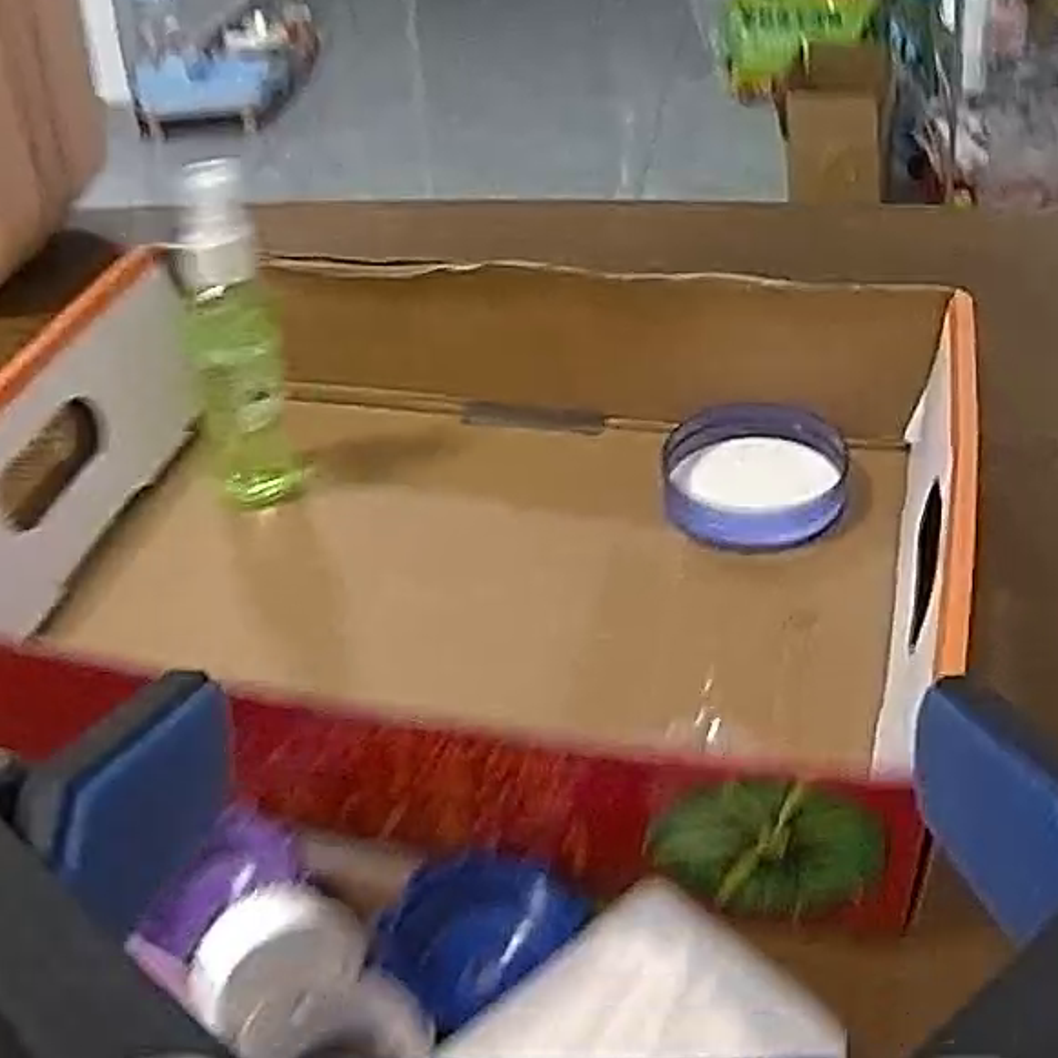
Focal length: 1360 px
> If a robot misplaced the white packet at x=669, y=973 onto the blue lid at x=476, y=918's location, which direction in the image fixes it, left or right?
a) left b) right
b)
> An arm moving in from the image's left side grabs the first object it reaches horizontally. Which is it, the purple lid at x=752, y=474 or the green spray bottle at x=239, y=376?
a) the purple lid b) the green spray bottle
b)
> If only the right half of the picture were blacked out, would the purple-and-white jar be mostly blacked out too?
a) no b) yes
a)
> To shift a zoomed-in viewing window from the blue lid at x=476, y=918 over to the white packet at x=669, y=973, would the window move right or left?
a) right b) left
a)
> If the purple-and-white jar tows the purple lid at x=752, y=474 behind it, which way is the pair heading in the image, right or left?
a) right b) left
b)
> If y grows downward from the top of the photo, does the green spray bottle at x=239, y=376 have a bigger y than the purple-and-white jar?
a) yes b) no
b)
